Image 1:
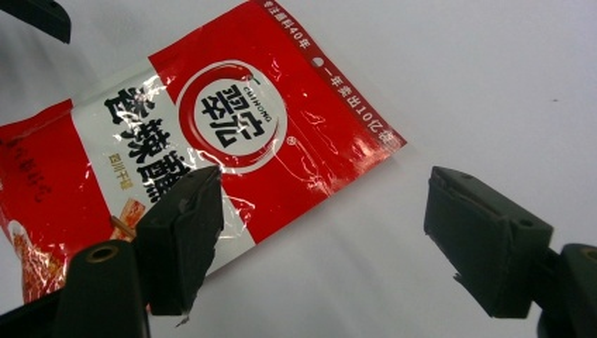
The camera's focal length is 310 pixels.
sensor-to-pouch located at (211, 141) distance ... 7.2 inches
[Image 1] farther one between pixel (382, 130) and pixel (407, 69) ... pixel (407, 69)
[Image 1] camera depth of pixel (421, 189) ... 7.2 inches
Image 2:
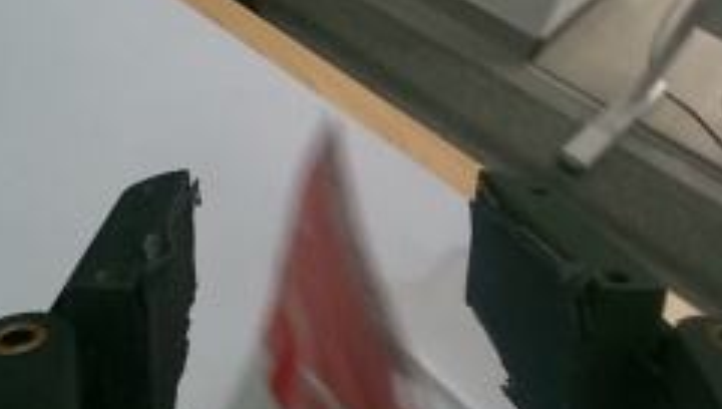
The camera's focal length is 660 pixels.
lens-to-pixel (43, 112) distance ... 17.6 inches
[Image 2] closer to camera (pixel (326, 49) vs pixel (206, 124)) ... pixel (206, 124)
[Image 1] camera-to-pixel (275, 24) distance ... 8.4 inches
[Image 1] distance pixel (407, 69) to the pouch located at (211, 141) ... 5.6 inches
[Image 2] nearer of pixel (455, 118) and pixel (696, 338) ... pixel (696, 338)
